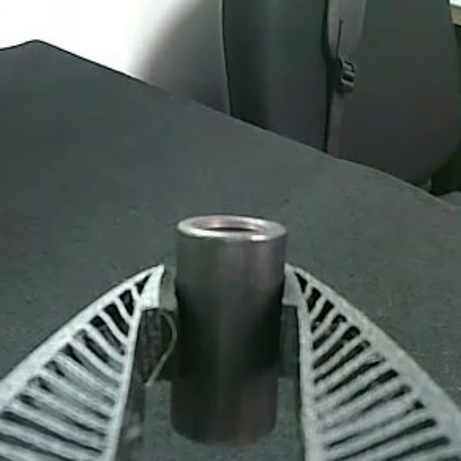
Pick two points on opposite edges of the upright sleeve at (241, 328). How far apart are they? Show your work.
Real size ≈ 1.8 cm
Opposite edges: (181, 328), (280, 329)
Size in pixels = √((280 - 181)² + (329 - 328)²) = 99 px
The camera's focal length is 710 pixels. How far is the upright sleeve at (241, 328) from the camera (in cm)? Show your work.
Depth = focal length · real size / size in pixels = 710 · 1.8 / 99 = 12.9 cm
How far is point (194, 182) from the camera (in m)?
0.45
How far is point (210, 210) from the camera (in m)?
0.42
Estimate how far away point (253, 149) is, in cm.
50.7
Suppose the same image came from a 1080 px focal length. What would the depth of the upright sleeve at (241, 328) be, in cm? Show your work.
Depth = focal length · real size / size in pixels = 1080 · 1.8 / 99 = 19.6 cm
